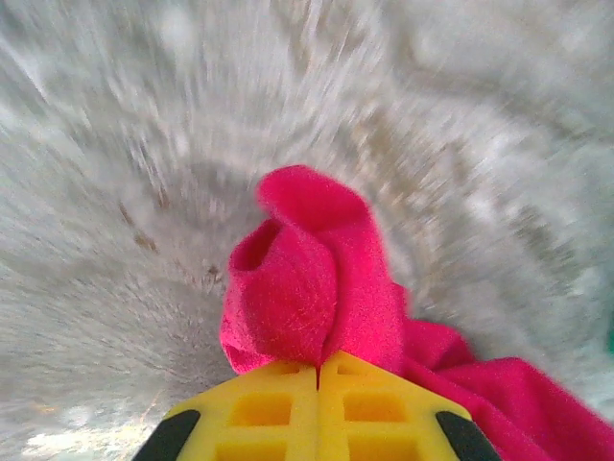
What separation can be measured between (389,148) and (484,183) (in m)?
0.09

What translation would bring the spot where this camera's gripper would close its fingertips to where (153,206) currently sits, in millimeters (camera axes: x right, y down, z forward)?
(-70, -46, 71)

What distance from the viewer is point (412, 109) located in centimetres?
22.0

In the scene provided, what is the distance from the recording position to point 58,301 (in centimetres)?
15.3

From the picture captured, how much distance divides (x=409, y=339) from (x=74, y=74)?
0.736 ft

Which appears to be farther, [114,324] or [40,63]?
[114,324]

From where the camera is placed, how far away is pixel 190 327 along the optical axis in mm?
181

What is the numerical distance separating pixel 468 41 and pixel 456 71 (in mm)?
21

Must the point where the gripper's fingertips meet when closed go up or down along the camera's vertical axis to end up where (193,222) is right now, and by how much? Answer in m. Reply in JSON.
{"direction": "up", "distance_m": 0.039}

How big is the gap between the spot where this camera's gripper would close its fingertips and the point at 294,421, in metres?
0.03

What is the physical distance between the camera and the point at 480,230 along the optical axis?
266mm

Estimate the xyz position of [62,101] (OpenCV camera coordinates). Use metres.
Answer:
(-0.095, -0.050, 0.143)

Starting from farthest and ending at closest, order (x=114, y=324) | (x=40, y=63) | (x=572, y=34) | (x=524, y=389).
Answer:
1. (x=572, y=34)
2. (x=524, y=389)
3. (x=114, y=324)
4. (x=40, y=63)

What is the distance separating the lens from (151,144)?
0.16 meters

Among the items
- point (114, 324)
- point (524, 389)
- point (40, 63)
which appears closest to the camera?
point (40, 63)

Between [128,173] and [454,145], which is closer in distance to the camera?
[128,173]

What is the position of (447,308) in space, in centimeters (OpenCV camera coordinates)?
(9.6, 5.5, 26.5)

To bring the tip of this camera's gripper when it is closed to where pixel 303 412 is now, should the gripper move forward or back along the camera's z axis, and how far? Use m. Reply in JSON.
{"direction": "back", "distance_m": 0.030}

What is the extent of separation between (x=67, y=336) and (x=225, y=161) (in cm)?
10.1

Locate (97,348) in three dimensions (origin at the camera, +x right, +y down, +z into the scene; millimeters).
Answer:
(-94, 51, 163)

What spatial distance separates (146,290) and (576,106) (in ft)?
1.10

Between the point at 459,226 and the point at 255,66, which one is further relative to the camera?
the point at 459,226

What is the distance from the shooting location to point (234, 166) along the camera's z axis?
17.8 cm

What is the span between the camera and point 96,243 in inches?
6.15

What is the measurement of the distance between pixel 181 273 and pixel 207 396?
115 mm

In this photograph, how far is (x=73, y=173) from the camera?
0.486 ft

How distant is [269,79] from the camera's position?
0.18 m
